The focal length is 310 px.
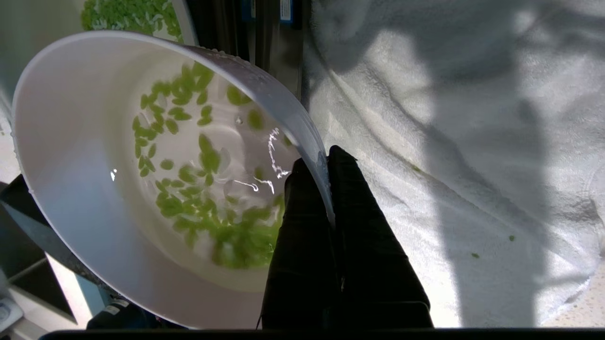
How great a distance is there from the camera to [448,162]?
0.270 metres

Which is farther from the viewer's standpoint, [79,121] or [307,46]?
[307,46]

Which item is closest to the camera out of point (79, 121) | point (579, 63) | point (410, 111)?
point (79, 121)

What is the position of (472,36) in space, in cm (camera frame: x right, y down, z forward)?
(12.1, -9.8, 22.0)

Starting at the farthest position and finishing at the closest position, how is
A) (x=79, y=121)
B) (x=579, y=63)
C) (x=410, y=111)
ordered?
(x=410, y=111) > (x=579, y=63) > (x=79, y=121)

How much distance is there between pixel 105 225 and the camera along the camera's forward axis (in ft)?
0.563

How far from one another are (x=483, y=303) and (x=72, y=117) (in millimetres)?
408

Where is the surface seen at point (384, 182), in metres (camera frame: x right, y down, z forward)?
(0.080, 0.011, 0.306)

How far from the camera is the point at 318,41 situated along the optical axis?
0.884 feet

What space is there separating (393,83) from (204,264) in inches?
8.02

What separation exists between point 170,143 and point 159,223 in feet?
0.180

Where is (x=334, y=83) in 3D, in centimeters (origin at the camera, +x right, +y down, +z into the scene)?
(2.7, -8.1, 28.2)

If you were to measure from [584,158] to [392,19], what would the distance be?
17.8 cm

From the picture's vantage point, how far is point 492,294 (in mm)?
331

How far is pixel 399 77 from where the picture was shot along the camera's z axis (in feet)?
0.839

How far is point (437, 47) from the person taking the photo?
23.3 centimetres

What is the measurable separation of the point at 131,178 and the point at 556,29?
0.284 meters

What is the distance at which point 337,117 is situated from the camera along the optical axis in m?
0.295

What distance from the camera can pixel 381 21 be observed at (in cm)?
24.3

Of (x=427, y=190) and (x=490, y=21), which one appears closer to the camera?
(x=490, y=21)

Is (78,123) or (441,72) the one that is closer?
(78,123)

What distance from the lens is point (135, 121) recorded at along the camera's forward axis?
161 mm

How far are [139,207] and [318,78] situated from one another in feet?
0.609
